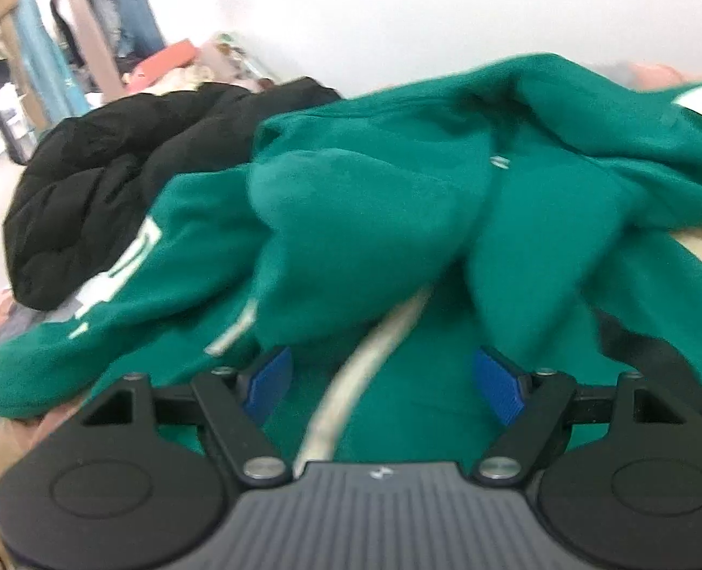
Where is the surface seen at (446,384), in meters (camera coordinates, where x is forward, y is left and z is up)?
(0.191, -0.047, -0.049)

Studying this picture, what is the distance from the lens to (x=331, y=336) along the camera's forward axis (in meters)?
0.215

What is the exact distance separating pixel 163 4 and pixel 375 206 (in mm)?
2316

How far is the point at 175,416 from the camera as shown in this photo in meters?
0.084

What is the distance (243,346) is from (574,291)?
209 millimetres

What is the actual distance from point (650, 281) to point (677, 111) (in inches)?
6.18

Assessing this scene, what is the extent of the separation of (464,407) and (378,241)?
0.093 metres

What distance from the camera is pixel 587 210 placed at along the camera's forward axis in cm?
20.9

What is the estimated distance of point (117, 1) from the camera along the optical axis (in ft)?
3.931

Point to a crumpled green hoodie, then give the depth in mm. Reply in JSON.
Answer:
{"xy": [485, 204], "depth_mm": 250}

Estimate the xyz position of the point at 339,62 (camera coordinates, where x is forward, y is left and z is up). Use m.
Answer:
(1.549, 0.062, 0.952)

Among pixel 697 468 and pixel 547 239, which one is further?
pixel 547 239

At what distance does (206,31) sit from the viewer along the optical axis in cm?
168.2

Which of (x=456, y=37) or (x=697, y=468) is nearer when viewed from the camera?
(x=697, y=468)

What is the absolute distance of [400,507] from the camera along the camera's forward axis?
0.051 meters

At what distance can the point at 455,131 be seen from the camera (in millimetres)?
342

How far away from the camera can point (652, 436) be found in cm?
5.4

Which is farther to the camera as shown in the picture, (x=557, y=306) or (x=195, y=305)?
(x=195, y=305)
